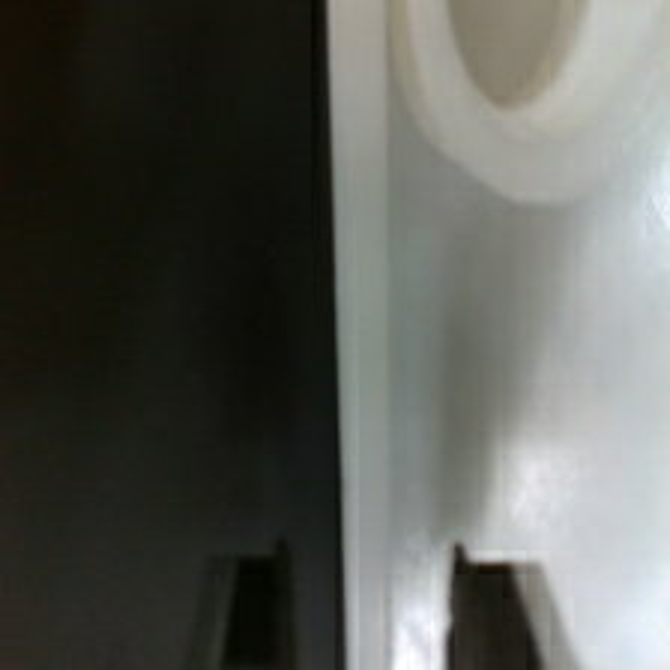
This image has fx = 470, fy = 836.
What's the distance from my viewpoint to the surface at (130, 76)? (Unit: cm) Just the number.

9.7

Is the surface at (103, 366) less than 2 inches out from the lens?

no

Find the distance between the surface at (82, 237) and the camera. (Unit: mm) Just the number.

102

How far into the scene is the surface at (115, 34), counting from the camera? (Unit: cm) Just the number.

9.5

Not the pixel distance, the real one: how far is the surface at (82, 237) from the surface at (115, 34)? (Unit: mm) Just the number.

26

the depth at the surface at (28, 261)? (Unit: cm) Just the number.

10.3

